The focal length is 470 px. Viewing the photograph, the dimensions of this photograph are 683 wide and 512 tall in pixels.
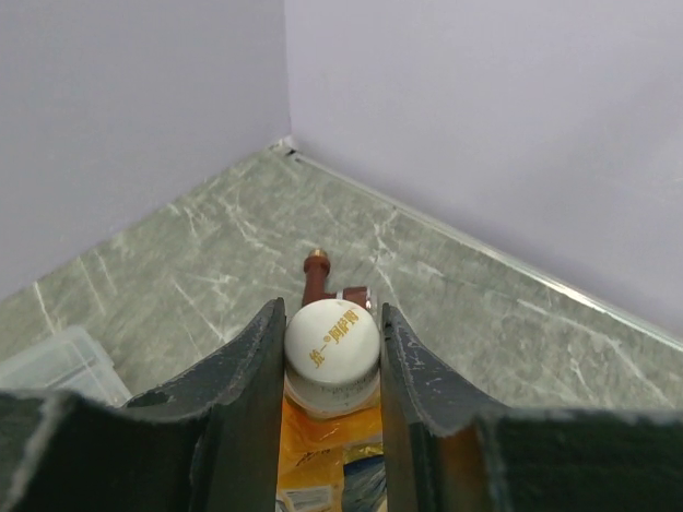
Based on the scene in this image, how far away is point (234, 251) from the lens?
1.691 feet

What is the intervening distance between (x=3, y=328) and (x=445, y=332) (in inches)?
16.04

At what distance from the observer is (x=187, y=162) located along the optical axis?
0.567 m

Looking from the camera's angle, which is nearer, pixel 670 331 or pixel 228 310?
pixel 228 310

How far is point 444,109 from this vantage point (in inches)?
20.43

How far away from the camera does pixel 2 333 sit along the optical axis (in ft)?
1.420

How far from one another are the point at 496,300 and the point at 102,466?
473mm

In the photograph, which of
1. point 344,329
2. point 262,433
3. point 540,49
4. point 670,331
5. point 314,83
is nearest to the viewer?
point 262,433

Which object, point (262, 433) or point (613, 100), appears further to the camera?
point (613, 100)

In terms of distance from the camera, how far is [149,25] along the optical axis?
1.498 ft

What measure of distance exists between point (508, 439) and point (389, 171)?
600 millimetres

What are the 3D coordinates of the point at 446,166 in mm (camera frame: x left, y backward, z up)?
(-125, -559, 107)

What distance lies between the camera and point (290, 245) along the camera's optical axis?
526 mm

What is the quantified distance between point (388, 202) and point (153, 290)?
0.287m

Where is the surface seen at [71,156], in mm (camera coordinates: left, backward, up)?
(255, -454, 94)

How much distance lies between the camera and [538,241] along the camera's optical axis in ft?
1.761

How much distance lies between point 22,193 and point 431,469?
0.490 m

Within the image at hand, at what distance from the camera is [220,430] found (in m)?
0.065

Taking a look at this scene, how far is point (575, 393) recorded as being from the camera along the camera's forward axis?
0.405 meters

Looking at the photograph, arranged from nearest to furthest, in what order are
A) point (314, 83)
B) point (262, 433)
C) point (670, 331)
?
1. point (262, 433)
2. point (670, 331)
3. point (314, 83)

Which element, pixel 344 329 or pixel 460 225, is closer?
pixel 344 329

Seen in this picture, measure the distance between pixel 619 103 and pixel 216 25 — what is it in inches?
16.23

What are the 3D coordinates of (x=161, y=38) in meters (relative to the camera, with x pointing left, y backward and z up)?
(0.178, -0.472, 0.215)
